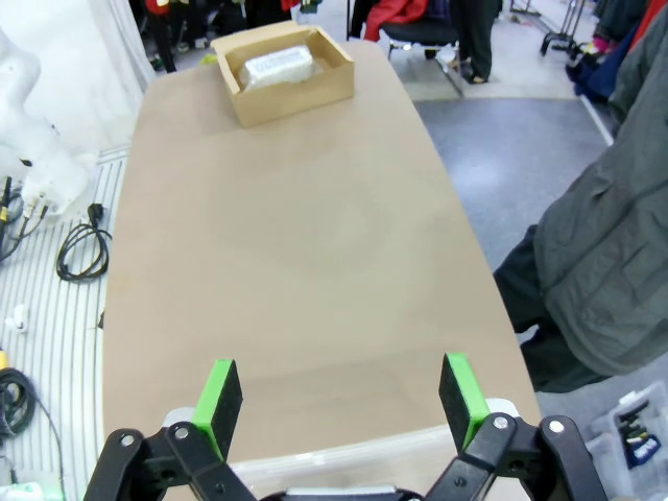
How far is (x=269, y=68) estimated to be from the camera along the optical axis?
72.1 cm

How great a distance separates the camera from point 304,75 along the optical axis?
0.756 metres

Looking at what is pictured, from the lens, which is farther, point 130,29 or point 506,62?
point 506,62

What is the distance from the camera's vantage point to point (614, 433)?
3.317 ft

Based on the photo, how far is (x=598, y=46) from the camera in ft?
7.572

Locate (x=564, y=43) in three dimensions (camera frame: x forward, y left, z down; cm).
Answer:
(261.9, -209.8, -196.6)

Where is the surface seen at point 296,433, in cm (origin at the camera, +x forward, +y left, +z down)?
(43.4, 4.6, 21.6)

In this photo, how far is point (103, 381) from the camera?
1.527 ft

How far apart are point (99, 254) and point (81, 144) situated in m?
1.599

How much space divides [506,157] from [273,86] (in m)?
1.685

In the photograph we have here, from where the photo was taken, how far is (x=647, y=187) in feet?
1.253

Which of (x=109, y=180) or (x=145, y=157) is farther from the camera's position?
(x=109, y=180)

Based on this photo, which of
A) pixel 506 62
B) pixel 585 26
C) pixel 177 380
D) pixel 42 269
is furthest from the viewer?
pixel 585 26

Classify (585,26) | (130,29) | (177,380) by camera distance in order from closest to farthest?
(177,380), (130,29), (585,26)

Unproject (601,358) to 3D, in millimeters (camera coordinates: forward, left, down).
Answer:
(563, -494, 185)

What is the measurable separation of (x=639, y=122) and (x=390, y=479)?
0.581m

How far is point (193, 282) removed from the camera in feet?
1.780

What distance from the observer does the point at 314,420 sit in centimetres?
44.2

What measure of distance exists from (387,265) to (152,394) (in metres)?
0.381

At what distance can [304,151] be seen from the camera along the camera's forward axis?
66.8cm

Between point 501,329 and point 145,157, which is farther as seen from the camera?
point 145,157

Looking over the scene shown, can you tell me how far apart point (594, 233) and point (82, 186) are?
3.625 feet

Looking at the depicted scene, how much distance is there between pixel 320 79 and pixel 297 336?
484mm
